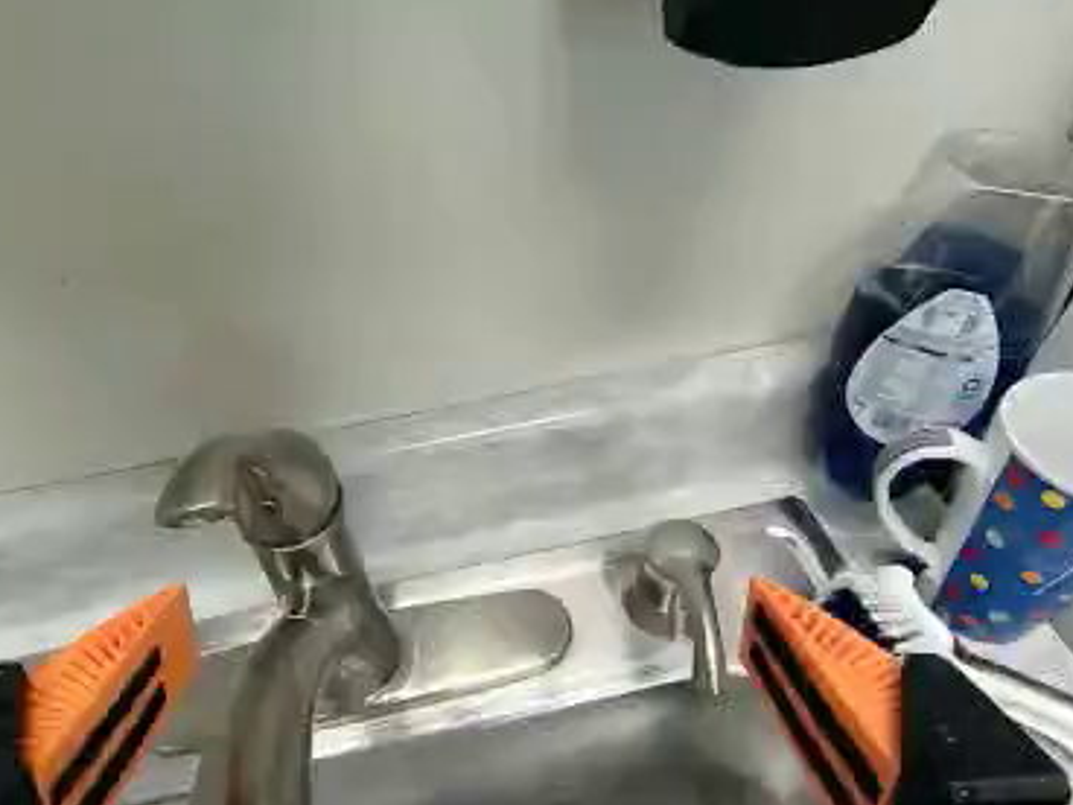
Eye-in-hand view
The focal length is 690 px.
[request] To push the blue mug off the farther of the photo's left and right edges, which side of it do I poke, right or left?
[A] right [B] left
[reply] [A] right
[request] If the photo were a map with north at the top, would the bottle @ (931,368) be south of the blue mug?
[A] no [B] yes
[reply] [A] no
